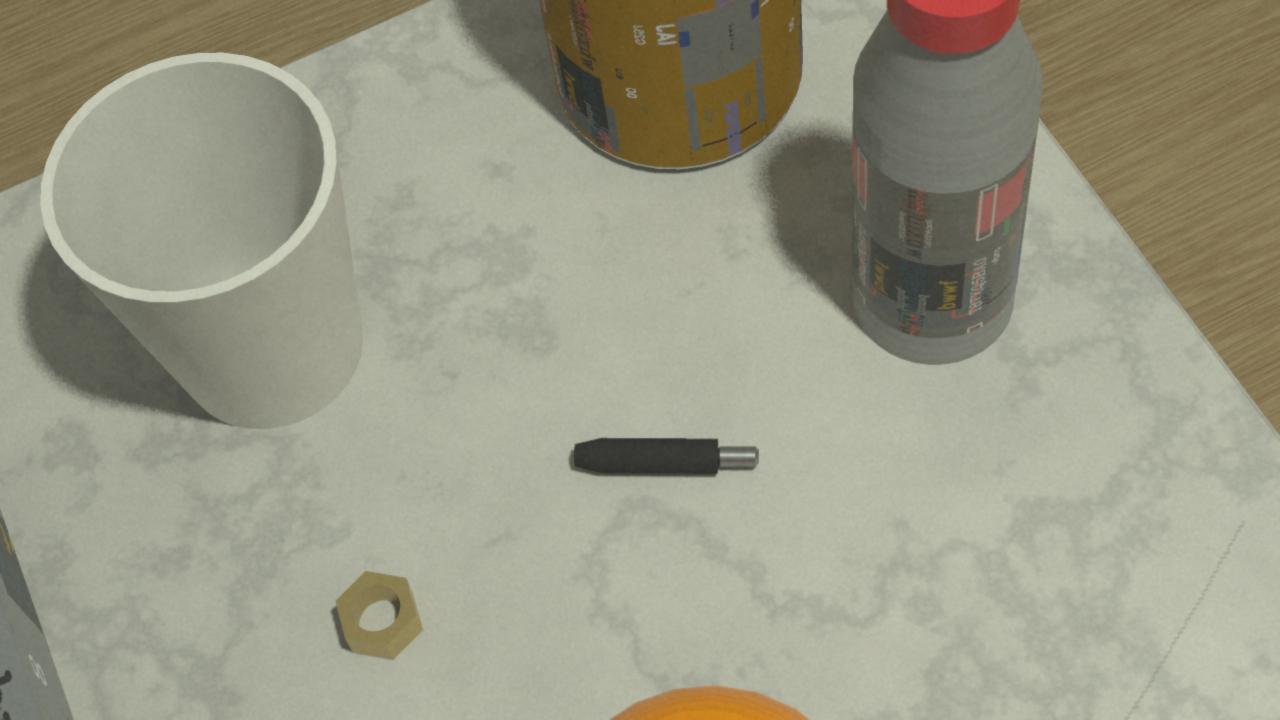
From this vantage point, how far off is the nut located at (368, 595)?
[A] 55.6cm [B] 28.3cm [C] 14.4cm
A

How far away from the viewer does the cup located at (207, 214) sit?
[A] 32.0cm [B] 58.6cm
B

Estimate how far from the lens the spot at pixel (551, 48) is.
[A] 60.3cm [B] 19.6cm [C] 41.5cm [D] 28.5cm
A

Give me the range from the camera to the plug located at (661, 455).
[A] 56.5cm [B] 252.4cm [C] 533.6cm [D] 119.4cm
A

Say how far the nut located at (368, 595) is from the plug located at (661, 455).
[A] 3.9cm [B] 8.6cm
B

